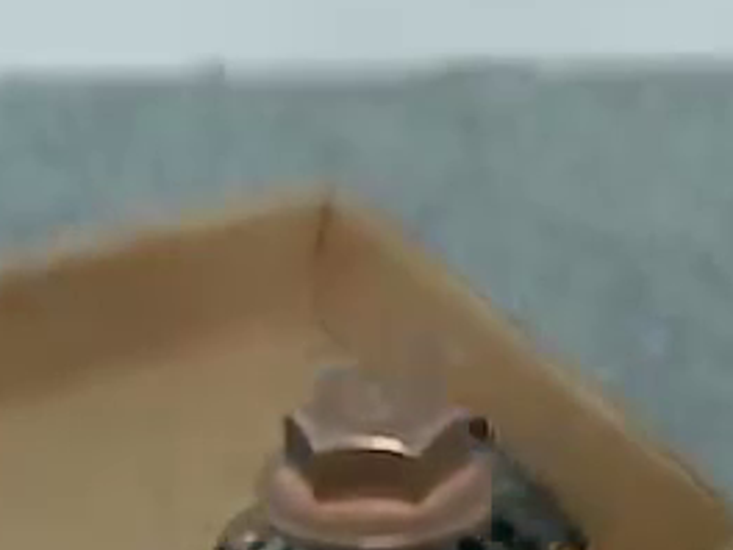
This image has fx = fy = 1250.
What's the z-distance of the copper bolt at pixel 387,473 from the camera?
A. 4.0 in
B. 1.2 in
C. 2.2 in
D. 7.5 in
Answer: A
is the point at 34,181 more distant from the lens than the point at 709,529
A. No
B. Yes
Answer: B
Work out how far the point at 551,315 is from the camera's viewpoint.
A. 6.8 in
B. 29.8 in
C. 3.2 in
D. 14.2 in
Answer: D
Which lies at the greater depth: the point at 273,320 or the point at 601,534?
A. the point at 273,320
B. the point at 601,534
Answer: A
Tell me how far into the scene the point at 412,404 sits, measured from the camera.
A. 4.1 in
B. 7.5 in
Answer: A
